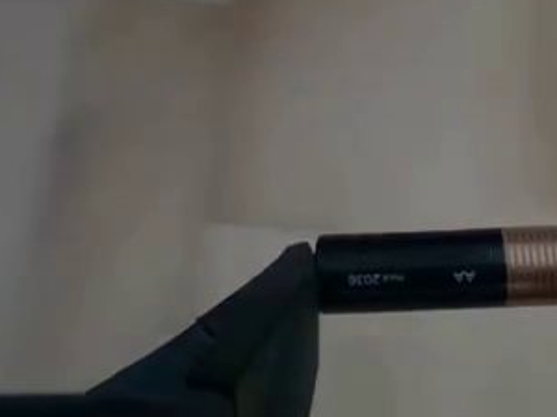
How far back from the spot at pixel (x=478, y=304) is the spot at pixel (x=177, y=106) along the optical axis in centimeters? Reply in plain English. From the viewpoint, the spot at pixel (x=177, y=106) is farther than the spot at pixel (x=478, y=304) by approximately 10.5 cm.
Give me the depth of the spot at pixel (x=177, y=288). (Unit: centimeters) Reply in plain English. The spot at pixel (x=177, y=288) has a depth from the camera of 19.0 cm.
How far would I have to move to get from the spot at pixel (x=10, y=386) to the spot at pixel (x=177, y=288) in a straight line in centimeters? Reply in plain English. In the real scene, the spot at pixel (x=10, y=386) and the spot at pixel (x=177, y=288) are separated by 4.9 cm, point to point.
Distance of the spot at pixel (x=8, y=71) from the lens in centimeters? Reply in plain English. The depth at the spot at pixel (x=8, y=71) is 19.9 cm.
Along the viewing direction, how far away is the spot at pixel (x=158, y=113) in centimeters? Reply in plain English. Relative to the camera, the spot at pixel (x=158, y=113) sits at a depth of 20.2 cm.
